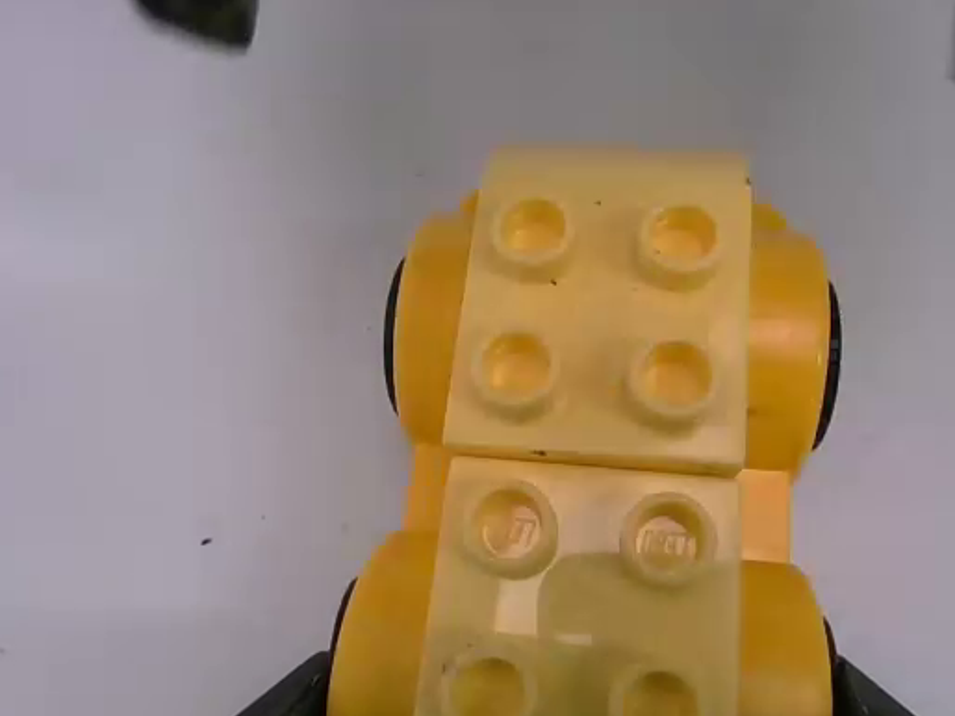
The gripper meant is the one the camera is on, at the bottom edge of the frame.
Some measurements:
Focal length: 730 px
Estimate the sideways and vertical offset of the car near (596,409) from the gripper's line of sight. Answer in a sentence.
The alignment correction needed for the car near (596,409) in the gripper frame is 0.3 cm to the right and 4.2 cm up.
